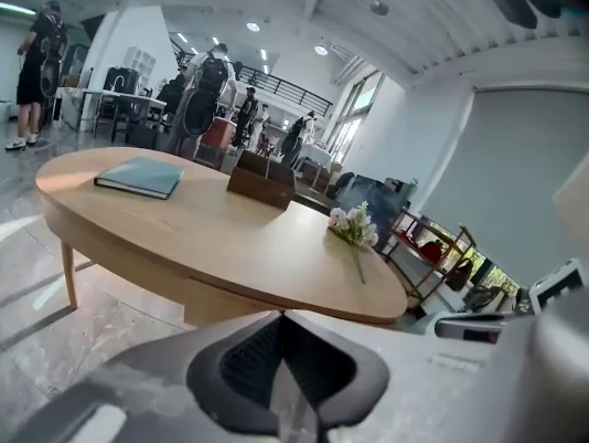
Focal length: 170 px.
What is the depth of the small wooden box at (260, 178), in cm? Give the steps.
Actual size ~ 18.1 cm
Edges: (234, 169), (294, 190)
Size in the image = sqrt((294 - 234)**2 + (190 - 169)**2) = 64 px
Depth = focal length * actual size / size in the image = 170 * 18.1 / 64 = 48.1 cm
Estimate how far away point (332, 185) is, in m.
2.96
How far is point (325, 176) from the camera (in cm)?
327.1
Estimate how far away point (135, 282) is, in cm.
23.3
